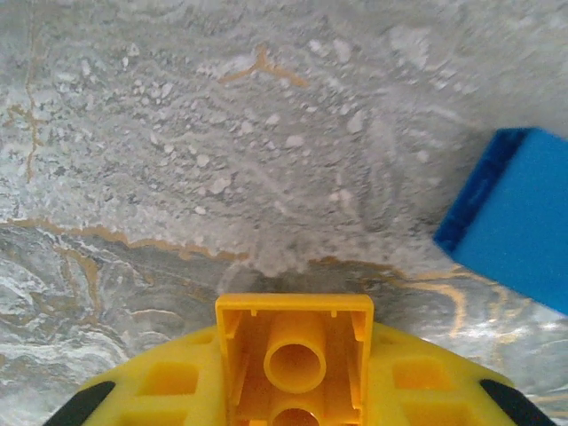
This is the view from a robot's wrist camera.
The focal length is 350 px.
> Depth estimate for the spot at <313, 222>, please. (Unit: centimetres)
The camera is 9.2 cm from the spot at <313, 222>.
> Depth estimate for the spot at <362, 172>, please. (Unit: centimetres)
The camera is 8.8 cm from the spot at <362, 172>.
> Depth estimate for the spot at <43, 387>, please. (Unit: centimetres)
The camera is 11.4 cm from the spot at <43, 387>.
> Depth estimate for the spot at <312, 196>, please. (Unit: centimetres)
The camera is 9.0 cm from the spot at <312, 196>.
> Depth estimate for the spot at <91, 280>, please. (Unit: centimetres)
The camera is 10.3 cm from the spot at <91, 280>.
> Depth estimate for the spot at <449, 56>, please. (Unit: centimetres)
The camera is 8.0 cm from the spot at <449, 56>.
